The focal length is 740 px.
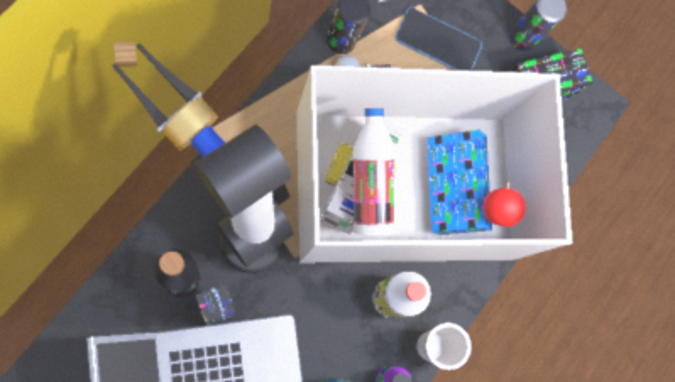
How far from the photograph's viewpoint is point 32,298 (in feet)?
6.516

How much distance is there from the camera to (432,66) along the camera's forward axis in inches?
52.63

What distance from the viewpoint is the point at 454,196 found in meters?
1.227

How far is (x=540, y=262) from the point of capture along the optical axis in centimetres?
222.6

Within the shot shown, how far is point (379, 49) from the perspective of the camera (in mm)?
1328

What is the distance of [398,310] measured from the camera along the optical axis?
3.665 ft

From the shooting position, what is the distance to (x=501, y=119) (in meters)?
1.328

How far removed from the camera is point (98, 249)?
2038 millimetres

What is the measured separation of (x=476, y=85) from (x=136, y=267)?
61.3cm

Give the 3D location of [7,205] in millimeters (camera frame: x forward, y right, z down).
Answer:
(1476, -651, 29)

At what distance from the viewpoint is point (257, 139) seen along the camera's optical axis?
0.842 meters

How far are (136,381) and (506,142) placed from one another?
742 mm

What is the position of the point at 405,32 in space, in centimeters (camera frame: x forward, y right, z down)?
(133.3, 12.2, -28.3)

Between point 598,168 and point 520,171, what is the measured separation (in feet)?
3.886

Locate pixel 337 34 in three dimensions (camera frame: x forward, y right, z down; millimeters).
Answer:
(1245, 1, -261)
